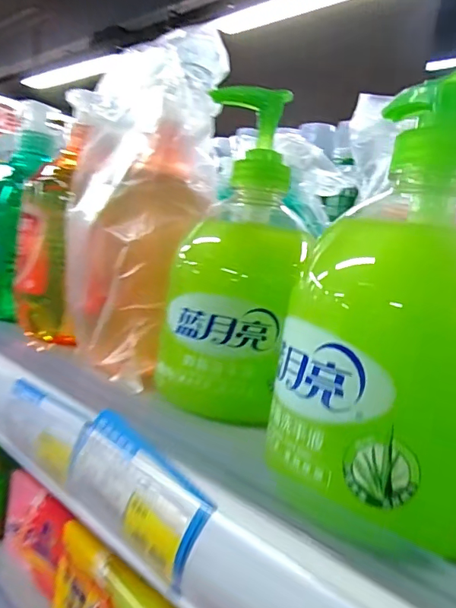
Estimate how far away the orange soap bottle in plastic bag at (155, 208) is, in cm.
28.0
